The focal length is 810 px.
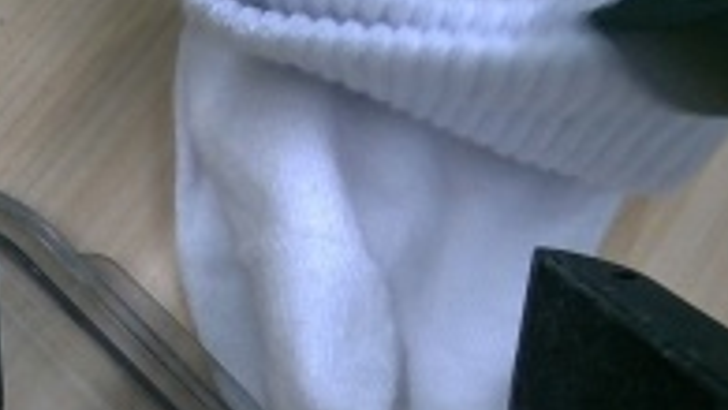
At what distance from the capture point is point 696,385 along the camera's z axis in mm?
75

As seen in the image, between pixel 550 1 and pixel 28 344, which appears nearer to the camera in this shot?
pixel 550 1

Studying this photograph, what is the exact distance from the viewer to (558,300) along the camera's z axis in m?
0.095

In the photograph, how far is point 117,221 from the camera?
0.135 metres

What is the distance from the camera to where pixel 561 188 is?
0.118 metres

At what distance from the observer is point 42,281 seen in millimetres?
125

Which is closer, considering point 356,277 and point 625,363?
point 625,363

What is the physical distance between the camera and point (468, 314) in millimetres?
116

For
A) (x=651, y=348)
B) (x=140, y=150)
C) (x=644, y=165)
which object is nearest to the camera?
(x=651, y=348)

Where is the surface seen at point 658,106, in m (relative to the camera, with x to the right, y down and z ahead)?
(0.033, -0.011, 0.104)

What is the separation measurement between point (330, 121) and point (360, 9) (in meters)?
0.019

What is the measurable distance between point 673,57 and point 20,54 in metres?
0.105

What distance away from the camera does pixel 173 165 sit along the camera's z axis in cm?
14.1

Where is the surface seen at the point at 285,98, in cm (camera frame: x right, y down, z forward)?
(-1.1, -1.5, 11.4)

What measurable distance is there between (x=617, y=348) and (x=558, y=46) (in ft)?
0.111

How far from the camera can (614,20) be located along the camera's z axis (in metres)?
0.088

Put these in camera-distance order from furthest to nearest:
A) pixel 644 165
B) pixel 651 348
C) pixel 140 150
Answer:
pixel 140 150 → pixel 644 165 → pixel 651 348

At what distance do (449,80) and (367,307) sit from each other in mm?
32

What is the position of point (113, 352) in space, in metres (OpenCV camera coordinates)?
(-0.041, 0.024, 0.126)

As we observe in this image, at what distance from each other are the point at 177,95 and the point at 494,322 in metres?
0.062

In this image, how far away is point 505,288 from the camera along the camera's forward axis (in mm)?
117

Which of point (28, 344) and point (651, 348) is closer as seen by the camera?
point (651, 348)

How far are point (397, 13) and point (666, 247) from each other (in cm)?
9.2
